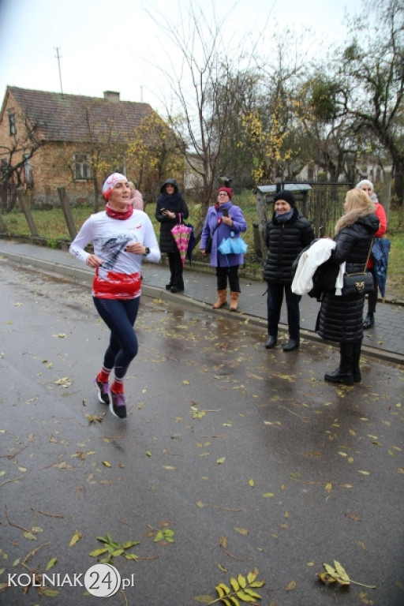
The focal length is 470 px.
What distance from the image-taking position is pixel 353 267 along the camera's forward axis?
4609 millimetres

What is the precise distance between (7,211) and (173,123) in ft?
41.8

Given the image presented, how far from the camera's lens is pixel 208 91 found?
1035 centimetres

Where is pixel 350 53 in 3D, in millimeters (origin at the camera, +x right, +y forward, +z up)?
(5889, 18703, 9889)

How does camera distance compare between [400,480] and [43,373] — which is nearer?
[400,480]

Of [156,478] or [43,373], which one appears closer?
[156,478]

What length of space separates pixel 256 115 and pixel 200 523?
34.9 feet

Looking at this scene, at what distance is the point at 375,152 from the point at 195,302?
16.5 m

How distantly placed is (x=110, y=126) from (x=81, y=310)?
12.0m

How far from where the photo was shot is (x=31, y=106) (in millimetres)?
29516

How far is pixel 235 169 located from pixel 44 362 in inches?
314

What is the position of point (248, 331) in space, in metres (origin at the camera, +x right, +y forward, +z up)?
(0.69, 6.95, -0.41)

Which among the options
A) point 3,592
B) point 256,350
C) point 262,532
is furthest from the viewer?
point 256,350

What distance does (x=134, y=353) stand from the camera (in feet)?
13.3

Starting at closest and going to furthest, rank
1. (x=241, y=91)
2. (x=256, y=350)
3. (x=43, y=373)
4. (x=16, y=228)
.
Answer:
(x=43, y=373), (x=256, y=350), (x=241, y=91), (x=16, y=228)

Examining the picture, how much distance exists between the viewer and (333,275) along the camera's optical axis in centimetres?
457

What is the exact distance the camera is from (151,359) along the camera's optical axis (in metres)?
5.63

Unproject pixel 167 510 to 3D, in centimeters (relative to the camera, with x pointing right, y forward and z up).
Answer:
(-21, 290, -128)

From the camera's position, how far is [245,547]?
2625 millimetres

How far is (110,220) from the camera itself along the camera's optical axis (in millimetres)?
3953

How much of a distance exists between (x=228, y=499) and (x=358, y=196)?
2980 millimetres

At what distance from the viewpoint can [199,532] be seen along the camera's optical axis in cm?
273

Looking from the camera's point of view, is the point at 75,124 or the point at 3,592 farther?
the point at 75,124
